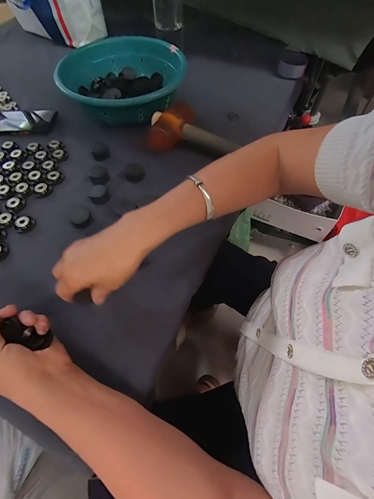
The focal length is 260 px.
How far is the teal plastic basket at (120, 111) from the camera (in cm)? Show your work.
Opposite edges: (53, 75), (185, 75)
Actual size ≈ 29.0 cm
Size in pixels = 185 - 53 = 132 px
Depth = focal length * actual size / size in pixels = 260 * 29.0 / 132 = 57.1 cm
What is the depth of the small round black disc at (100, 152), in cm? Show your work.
Opposite edges: (91, 152), (110, 152)
Actual size ≈ 3.8 cm
Size in pixels = 110 - 91 = 19 px
Depth = focal length * actual size / size in pixels = 260 * 3.8 / 19 = 52.0 cm
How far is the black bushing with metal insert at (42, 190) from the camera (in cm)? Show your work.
Opposite edges: (32, 190), (52, 190)
Actual size ≈ 3.6 cm
Size in pixels = 52 - 32 = 20 px
Depth = focal length * actual size / size in pixels = 260 * 3.6 / 20 = 46.8 cm
